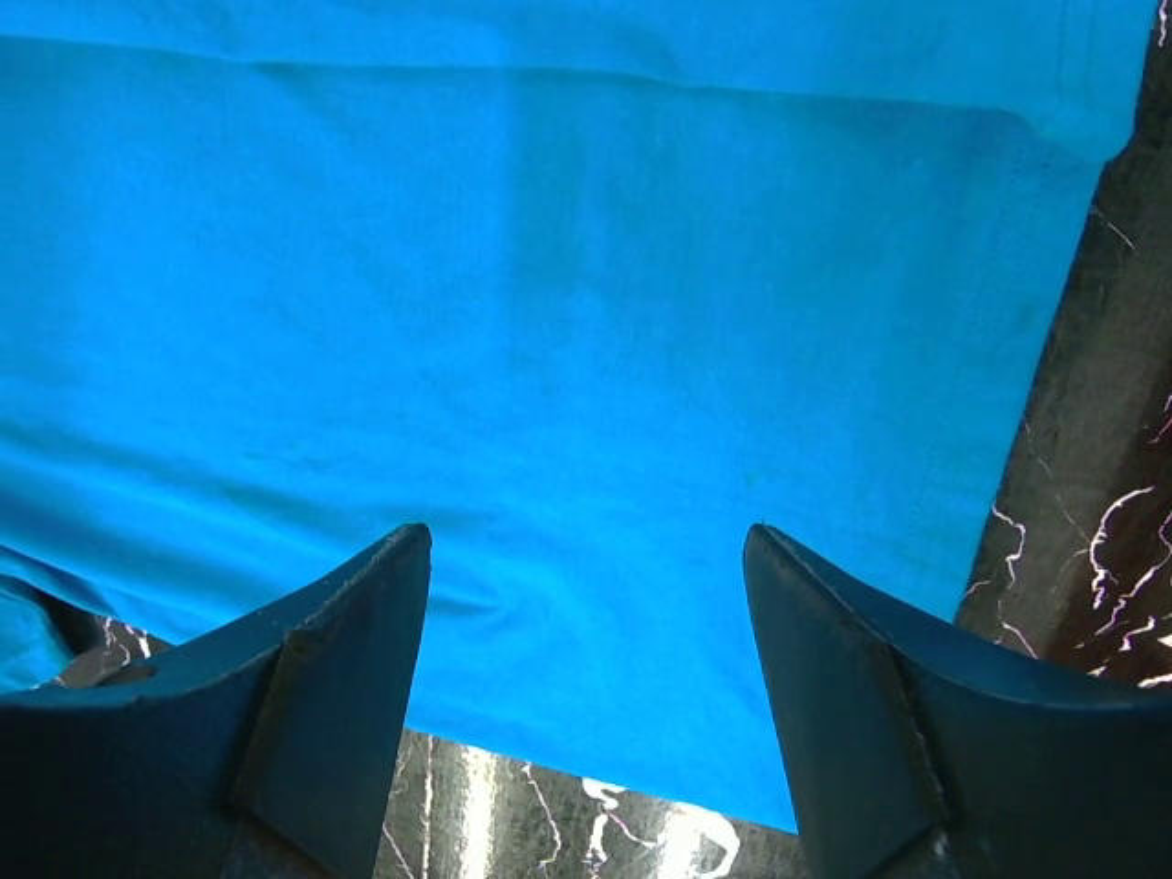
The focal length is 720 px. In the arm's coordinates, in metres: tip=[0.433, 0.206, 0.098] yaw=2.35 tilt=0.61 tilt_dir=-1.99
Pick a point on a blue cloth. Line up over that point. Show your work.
Blue cloth: at (592, 288)
Spot straight below the gripper: (654, 430)
Gap right in the image ≈ -0.019 m
Gap up in the image ≈ 0.044 m
Image right, in the arm's axes = (cos(yaw), sin(yaw)) = (cos(2.35), sin(2.35)) = (-0.703, 0.711)
Image up, in the arm's axes = (-sin(yaw), cos(yaw)) = (-0.711, -0.703)
Move = gap right × image right + gap up × image up = -0.019 × (-0.703, 0.711) + 0.044 × (-0.711, -0.703) = (-0.018, -0.044) m
New position = tip + move = (0.433, 0.206) + (-0.018, -0.044) = (0.415, 0.162) m
Distance to move = √((-0.018)² + (-0.044)²) = 0.048 m
Lined up before moving (within 0.02 m)? 0.048 ≥ 0.02, so no
